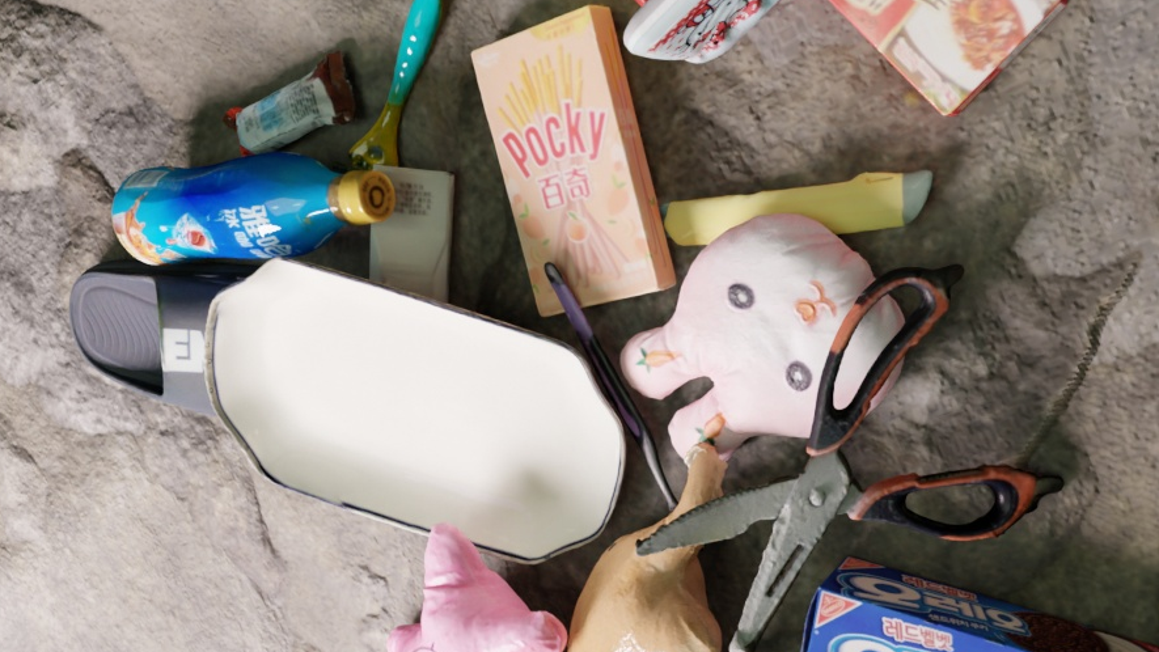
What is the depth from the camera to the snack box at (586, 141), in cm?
67.5
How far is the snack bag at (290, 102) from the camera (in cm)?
75.8
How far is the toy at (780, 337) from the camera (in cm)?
64.3
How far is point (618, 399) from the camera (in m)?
0.681
